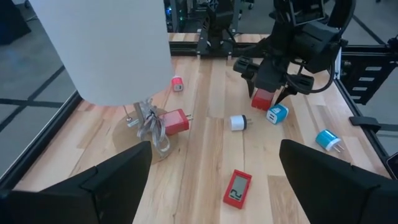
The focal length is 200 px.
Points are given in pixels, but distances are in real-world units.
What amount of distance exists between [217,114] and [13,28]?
3.809 metres

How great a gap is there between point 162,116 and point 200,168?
0.441ft

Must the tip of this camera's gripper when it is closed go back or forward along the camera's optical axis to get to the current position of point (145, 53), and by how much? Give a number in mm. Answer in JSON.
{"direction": "forward", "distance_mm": 160}

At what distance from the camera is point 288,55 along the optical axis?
0.411m

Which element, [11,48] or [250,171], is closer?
[250,171]

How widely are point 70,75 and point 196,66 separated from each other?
1.463ft

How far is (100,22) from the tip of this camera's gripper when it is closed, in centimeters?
20.8

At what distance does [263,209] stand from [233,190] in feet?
0.194

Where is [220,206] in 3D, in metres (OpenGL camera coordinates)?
(0.036, -0.164, -0.358)

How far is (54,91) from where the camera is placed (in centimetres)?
205.6

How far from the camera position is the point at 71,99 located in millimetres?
560

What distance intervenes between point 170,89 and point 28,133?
172.1cm

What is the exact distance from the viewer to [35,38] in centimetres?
298.9

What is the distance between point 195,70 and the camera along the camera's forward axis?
26.36 inches

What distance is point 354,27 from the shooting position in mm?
2892

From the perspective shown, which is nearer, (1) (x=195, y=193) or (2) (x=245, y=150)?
(1) (x=195, y=193)

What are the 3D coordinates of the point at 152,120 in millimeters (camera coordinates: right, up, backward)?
(-93, -12, -396)

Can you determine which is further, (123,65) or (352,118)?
(352,118)

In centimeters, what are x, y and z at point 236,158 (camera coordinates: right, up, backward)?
(7.7, -9.3, -42.6)

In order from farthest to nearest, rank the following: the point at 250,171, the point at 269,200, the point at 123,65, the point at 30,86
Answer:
the point at 30,86, the point at 250,171, the point at 269,200, the point at 123,65

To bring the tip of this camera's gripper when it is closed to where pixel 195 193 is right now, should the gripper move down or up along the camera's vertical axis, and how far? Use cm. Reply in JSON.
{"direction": "down", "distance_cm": 12.8}

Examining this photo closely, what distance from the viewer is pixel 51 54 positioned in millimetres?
2629

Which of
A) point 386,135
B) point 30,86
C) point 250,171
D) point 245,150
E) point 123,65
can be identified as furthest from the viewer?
point 30,86

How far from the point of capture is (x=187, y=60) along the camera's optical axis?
0.718 m

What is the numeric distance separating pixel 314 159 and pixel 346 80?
81.3 centimetres

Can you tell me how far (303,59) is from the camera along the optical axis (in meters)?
0.371

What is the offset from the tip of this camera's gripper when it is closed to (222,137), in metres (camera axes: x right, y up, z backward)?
(0.041, -0.034, -0.358)
